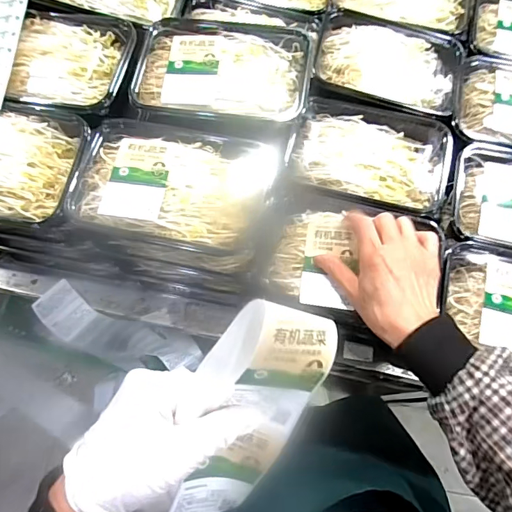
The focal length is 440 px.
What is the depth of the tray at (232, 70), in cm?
46.6
